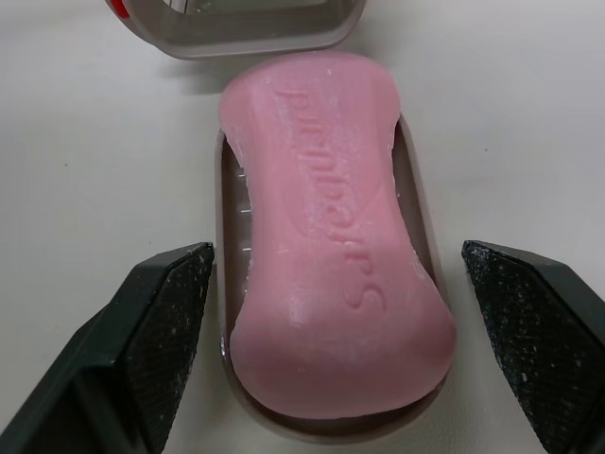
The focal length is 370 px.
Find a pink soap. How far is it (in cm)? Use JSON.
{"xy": [336, 255], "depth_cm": 7.8}
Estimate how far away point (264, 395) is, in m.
0.074
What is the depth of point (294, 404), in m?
0.072
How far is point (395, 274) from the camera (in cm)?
7.7
